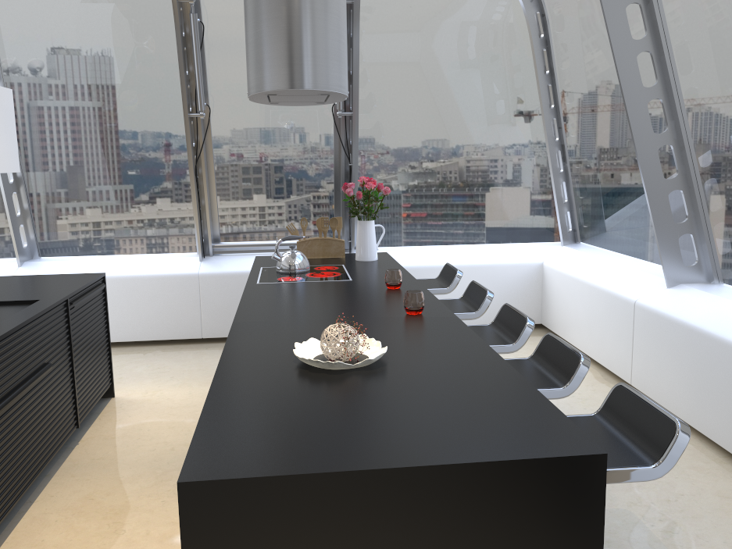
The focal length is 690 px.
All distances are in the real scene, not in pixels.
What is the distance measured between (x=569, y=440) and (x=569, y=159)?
500 cm

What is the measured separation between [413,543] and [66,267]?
5.18m

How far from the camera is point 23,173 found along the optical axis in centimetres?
596

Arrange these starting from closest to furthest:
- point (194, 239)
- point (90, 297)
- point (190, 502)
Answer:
point (190, 502)
point (90, 297)
point (194, 239)

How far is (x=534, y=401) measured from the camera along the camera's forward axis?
2.02 metres

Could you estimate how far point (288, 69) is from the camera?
368 centimetres

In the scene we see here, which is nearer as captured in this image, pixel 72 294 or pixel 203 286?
pixel 72 294

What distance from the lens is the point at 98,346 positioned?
4.40 m

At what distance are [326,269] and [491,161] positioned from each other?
2.52 meters

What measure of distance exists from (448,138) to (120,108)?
2.83 m

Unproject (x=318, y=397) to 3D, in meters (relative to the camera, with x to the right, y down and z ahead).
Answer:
(-0.14, 0.37, 2.09)

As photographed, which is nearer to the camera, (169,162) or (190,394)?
(190,394)

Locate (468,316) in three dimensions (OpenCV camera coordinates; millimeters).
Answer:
(551, 227, 3723)

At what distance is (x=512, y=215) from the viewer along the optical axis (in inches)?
261

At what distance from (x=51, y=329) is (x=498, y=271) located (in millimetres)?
3888

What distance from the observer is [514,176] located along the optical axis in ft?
21.1

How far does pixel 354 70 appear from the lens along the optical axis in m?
5.58

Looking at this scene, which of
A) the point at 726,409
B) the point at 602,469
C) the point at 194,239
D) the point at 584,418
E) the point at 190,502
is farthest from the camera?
the point at 194,239

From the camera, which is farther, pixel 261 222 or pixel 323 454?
pixel 261 222

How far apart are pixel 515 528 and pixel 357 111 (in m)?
4.81

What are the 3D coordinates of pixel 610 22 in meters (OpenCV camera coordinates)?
(1.49, -1.53, 4.19)

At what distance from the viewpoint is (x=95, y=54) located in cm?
561

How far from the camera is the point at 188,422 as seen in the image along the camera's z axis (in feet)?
13.9
